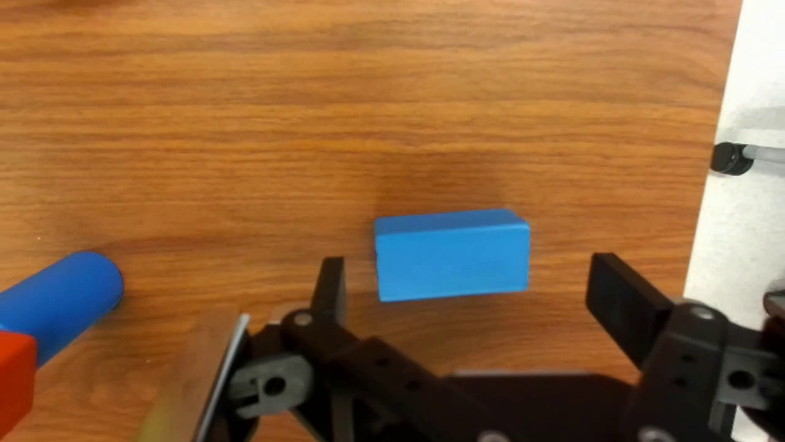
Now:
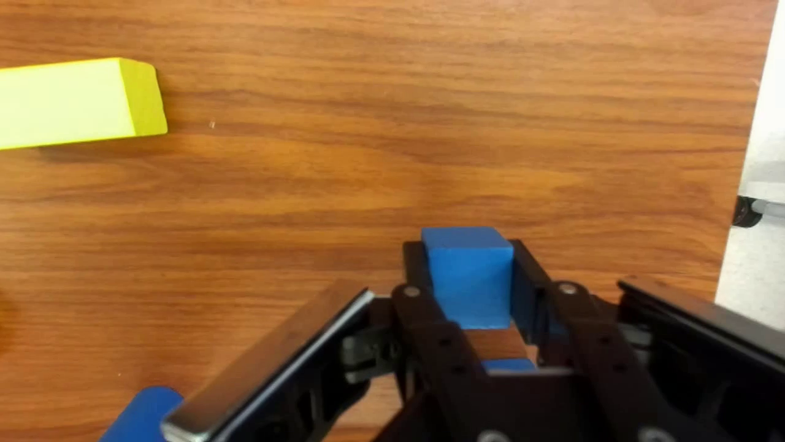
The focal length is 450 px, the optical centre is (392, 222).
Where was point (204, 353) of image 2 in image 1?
[136, 212]
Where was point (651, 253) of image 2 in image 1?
[644, 77]
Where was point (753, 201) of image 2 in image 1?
[744, 147]
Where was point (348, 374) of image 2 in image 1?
on the gripper
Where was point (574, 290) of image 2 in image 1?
on the gripper
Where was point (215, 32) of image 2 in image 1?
out of view
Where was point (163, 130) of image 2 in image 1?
out of view
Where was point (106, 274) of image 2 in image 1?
[13, 113]
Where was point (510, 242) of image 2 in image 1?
moved
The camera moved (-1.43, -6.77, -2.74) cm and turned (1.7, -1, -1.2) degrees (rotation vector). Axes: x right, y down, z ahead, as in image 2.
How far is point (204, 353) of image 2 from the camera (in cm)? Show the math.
Match in image 1: (136, 212)
Lens distortion: small
Without the rotation = (136, 212) rotated by (-1.7, 1, 1.2) degrees = (147, 220)
Disparity in y = 220 - 353 = -133 px
Pixels from centre = 220 - 222 = -2 px
Depth = (focal length * move down - pixels from centre * move ahead) / disparity = (450 * (-6.77) - (-2) * (-2.74)) / (-133) = (-3046.5 - 5.48) / (-133) = -3051.98 / (-133) = 22.9 cm
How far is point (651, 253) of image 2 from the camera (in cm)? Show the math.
Match in image 1: (644, 77)
Lens distortion: small
Without the rotation = (644, 77) rotated by (-1.7, 1, 1.2) degrees = (655, 96)
Disparity in y = 96 - 253 = -157 px
Pixels from centre = 96 - 222 = -126 px
Depth = (focal length * move down - pixels from centre * move ahead) / disparity = (450 * (-6.77) - (-126) * (-2.74)) / (-157) = (-3046.5 - 345.24) / (-157) = -3391.74 / (-157) = 21.6 cm
